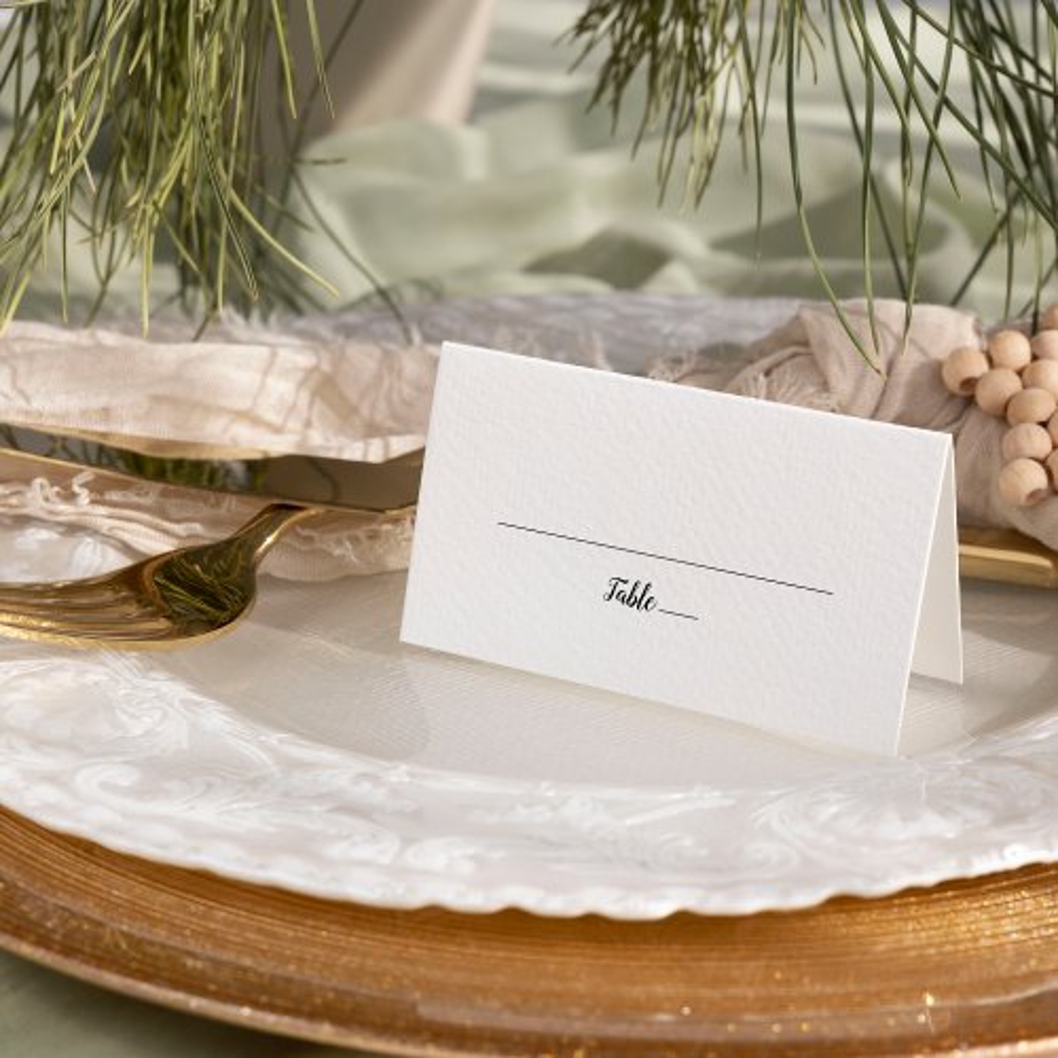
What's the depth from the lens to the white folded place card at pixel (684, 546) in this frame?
43.4 cm.

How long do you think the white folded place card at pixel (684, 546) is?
9.0 cm.

